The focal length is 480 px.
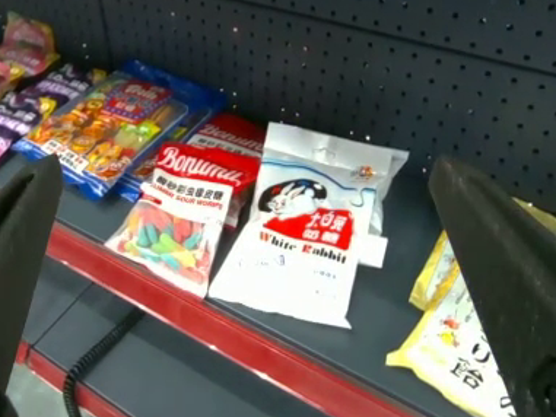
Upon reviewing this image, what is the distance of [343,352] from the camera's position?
18.32 inches

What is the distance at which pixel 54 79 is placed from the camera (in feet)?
2.300

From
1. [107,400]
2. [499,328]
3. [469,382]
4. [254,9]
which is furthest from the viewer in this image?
[107,400]

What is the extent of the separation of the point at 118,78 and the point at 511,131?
0.508m

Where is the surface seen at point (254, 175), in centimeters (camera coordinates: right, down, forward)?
(-2.8, -3.8, 55.1)

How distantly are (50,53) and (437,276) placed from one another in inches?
27.03

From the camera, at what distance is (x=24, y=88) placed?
0.708m

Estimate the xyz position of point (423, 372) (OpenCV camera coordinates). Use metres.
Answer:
(0.125, 0.143, 0.448)

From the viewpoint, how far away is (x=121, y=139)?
59.2 centimetres

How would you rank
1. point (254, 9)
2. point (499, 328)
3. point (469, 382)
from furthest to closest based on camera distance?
point (254, 9)
point (469, 382)
point (499, 328)

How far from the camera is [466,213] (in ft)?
0.382

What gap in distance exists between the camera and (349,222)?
1.671 feet

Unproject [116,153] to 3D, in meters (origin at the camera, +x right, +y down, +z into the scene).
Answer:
(-0.201, -0.068, 0.573)

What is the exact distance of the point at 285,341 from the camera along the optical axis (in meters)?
0.470

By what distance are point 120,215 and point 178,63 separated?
265 mm

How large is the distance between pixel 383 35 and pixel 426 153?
15.8cm

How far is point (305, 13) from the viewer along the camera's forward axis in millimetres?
559

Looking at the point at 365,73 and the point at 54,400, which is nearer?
the point at 365,73

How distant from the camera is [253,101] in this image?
2.214 feet

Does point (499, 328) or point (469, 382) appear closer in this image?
point (499, 328)

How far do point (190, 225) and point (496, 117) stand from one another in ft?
1.164

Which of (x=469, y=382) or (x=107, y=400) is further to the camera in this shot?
(x=107, y=400)

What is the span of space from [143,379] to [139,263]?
1.336ft
